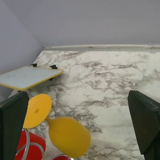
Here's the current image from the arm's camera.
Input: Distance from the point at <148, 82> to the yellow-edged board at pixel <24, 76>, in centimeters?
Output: Around 48.9 centimeters.
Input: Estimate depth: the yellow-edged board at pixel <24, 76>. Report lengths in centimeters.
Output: Around 72.5 centimeters.
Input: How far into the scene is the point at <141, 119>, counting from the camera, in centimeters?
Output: Around 11.7 centimeters.
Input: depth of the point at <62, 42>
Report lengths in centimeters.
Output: Around 88.3 centimeters.
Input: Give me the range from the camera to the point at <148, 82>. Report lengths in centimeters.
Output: Around 53.3 centimeters.
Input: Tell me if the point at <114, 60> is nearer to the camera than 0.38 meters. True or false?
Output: False.
